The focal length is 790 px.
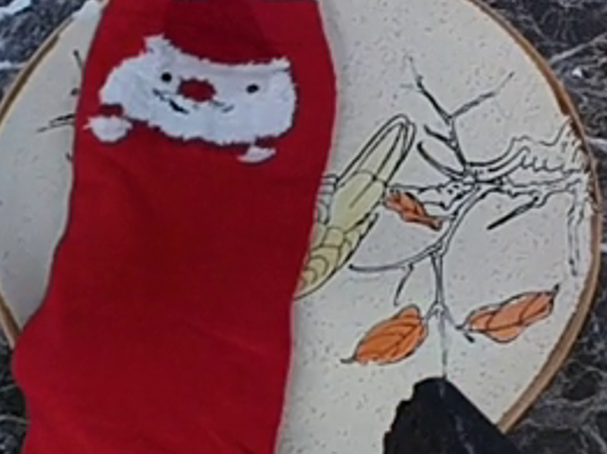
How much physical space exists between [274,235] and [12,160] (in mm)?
87

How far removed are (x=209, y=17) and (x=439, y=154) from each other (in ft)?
0.300

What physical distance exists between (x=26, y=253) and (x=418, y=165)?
0.132 m

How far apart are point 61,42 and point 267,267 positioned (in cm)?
10.3

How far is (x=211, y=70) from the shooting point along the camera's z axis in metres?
0.265

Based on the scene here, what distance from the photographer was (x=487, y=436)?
73 mm

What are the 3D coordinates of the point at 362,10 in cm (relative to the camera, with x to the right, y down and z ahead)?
(2.3, -7.8, 28.3)

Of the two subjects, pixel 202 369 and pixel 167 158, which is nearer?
pixel 202 369

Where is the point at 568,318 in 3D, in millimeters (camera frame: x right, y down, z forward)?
(84, 29, 242)

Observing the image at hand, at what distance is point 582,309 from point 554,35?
12.1 centimetres

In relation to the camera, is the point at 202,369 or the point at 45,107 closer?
the point at 202,369

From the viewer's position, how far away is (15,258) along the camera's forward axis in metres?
0.232

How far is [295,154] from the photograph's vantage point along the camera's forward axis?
25.8 cm

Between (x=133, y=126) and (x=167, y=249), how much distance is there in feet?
0.141

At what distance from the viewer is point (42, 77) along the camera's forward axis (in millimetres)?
250

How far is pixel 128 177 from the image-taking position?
242mm

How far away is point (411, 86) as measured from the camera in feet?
0.917

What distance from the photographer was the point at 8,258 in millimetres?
230

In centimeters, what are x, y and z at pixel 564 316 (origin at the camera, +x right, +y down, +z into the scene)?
(8.3, 2.9, 24.4)

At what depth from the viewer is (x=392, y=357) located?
9.75 inches
